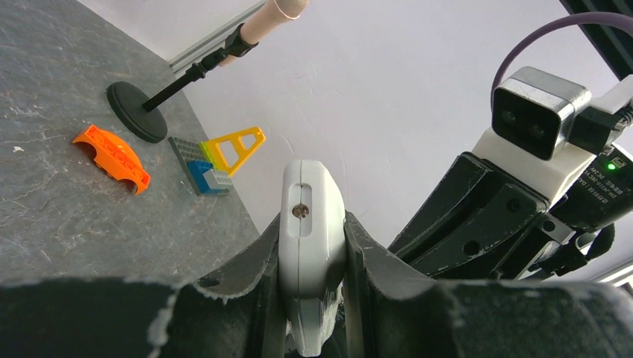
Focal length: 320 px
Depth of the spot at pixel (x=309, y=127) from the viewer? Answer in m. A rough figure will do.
~0.84 meters
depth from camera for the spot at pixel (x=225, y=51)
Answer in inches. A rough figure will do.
~21 inches
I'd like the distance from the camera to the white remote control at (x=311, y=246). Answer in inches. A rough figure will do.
~4 inches
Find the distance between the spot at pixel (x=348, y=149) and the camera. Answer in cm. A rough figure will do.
~82 centimeters
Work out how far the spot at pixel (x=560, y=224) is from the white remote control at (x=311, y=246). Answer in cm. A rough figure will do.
~16 centimeters
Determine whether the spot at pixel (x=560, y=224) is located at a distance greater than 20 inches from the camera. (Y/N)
N
